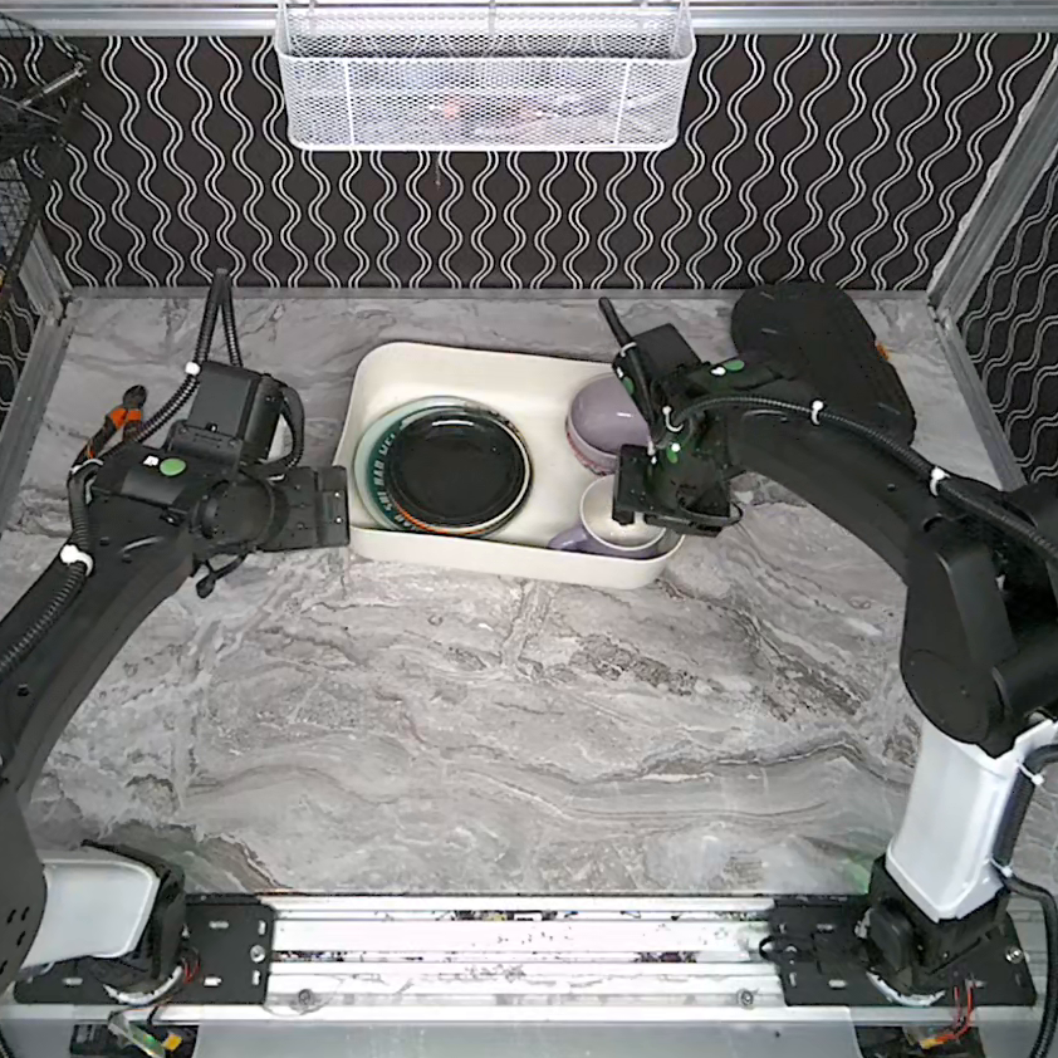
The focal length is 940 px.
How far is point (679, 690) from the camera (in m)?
0.901
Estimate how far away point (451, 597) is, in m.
0.961
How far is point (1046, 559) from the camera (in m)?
0.516
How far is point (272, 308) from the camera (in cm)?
121.1
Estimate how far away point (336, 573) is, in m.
0.975
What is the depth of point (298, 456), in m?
0.739
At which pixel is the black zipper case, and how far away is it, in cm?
(837, 331), 111.0 cm
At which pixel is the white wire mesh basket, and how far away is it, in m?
(599, 79), 0.963 m
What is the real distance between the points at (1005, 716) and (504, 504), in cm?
52.4
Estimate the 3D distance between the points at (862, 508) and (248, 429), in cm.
40.8
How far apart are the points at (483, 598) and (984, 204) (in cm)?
77.9
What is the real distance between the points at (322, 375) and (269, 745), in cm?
44.3
